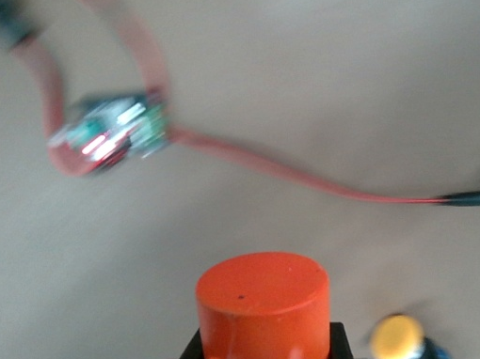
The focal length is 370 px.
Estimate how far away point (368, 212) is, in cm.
25.8
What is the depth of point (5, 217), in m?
0.25
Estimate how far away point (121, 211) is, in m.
0.25
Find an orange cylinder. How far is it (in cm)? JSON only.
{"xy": [262, 302], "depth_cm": 11.4}
